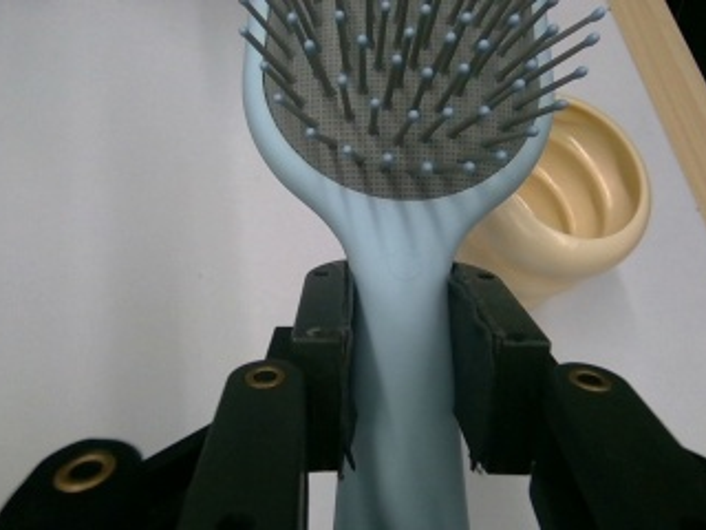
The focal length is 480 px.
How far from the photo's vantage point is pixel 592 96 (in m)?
0.391

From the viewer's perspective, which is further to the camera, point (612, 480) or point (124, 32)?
point (124, 32)

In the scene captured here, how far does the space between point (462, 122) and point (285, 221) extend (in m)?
0.224

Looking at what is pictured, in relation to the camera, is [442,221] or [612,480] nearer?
[612,480]

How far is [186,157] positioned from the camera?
1.008 feet

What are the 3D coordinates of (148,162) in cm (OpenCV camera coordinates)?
(-12.9, -6.5, 30.2)

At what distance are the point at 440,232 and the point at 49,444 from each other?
0.245 metres

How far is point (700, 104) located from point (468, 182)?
0.476m

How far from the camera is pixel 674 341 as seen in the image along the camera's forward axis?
32.6 cm

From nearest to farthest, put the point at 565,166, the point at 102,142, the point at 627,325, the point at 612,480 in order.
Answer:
the point at 612,480 < the point at 565,166 < the point at 102,142 < the point at 627,325

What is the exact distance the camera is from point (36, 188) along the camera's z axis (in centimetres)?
28.3

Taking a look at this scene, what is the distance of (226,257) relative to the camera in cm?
29.0

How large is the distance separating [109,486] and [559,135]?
27.3 centimetres

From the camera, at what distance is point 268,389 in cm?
6.6

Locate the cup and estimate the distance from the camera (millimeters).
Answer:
(572, 210), 280 millimeters

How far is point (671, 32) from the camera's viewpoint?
1.542 ft

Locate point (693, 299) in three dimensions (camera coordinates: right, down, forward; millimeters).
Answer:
(242, 24, 340)

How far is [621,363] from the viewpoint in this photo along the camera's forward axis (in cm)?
31.2
